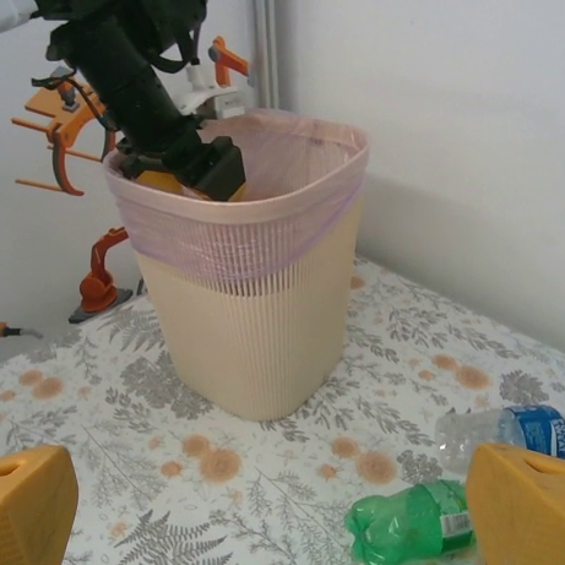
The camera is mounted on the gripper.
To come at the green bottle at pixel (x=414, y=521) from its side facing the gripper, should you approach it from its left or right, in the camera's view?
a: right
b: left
b: left
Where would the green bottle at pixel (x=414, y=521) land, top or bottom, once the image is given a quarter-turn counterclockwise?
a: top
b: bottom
a: top
